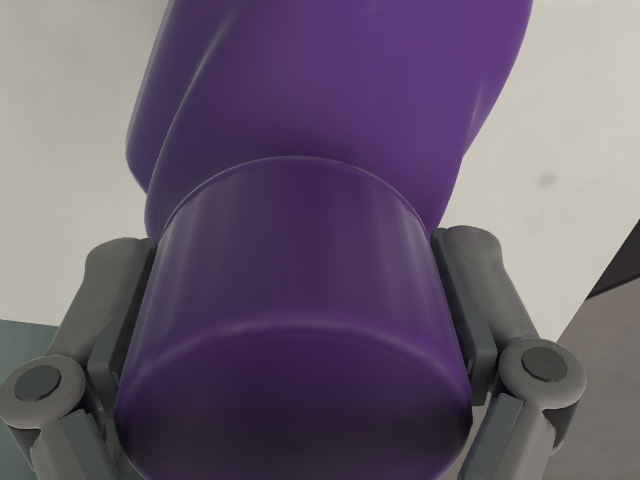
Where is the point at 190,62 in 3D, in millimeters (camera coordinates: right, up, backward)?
(-30, 41, -133)

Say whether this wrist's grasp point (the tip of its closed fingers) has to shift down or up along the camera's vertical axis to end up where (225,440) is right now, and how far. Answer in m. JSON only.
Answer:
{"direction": "down", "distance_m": 0.024}

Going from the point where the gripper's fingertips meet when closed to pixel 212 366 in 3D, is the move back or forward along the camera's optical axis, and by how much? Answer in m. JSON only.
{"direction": "back", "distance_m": 0.040}

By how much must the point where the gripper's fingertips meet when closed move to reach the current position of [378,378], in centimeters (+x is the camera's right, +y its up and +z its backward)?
(1.3, -1.2, 3.7)

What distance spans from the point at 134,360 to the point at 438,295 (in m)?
0.048

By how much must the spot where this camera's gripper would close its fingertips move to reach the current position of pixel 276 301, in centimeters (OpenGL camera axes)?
(-0.1, -0.1, 4.4)

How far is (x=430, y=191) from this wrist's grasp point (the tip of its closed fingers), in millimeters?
37

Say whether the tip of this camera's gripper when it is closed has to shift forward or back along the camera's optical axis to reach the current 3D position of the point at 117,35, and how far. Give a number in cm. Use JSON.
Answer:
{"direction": "forward", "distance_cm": 21.6}

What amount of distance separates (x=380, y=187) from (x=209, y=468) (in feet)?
0.187

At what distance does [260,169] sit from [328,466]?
5.2 cm

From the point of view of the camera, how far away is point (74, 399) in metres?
0.088

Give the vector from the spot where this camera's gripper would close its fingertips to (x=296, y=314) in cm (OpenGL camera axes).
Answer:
(0.2, -0.2, 4.5)

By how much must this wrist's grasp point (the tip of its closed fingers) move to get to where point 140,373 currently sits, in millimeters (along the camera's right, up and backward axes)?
(-20, -11, 39)

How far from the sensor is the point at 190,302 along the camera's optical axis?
0.266 ft

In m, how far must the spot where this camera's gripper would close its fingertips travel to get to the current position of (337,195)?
0.028

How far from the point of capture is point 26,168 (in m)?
0.388

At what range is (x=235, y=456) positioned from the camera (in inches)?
3.69

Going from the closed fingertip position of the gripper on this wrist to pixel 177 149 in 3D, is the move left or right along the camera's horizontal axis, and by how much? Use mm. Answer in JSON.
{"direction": "left", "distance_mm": 25}

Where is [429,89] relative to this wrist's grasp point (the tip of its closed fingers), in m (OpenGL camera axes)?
(0.028, 0.039, -0.003)

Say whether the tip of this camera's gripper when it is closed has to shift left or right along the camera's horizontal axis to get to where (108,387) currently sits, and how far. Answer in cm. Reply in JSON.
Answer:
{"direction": "left", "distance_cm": 3.0}
